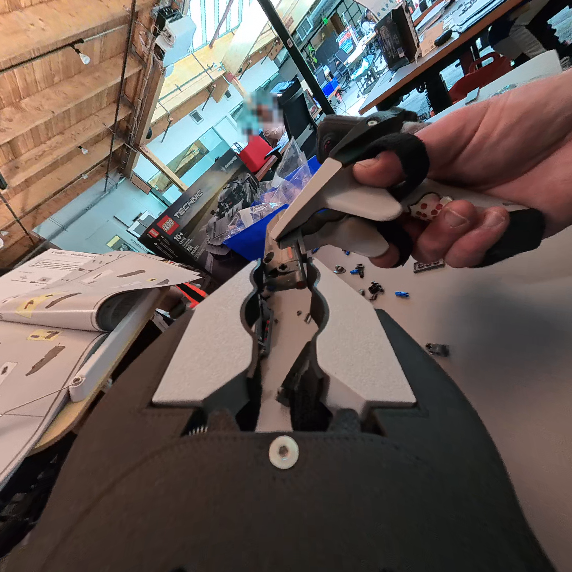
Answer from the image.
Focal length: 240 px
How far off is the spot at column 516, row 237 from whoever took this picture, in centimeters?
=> 14.3
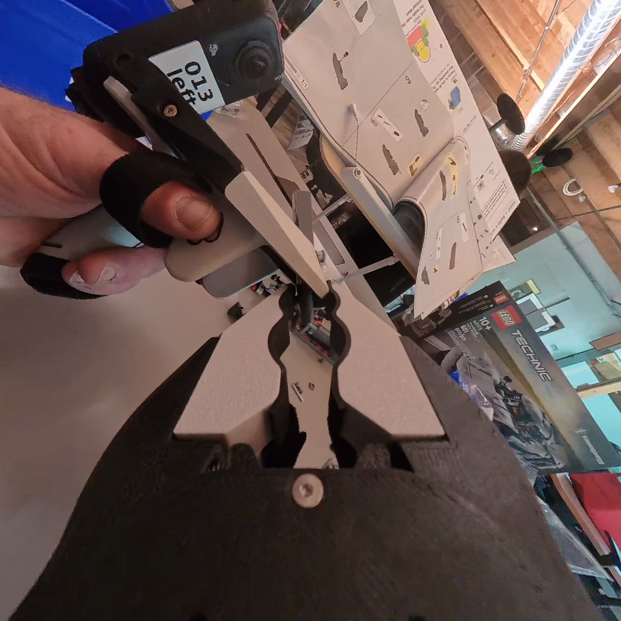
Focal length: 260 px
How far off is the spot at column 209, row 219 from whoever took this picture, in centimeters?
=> 11.9
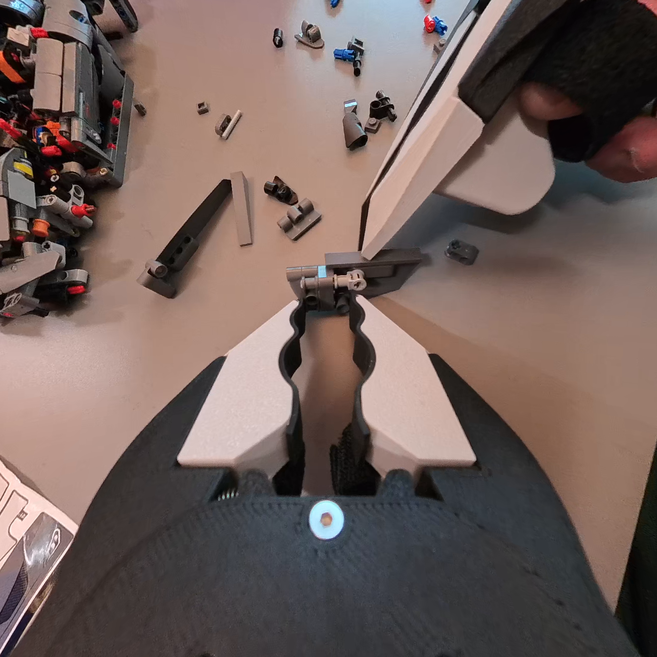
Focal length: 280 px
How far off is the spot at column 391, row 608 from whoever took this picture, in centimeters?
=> 4.0
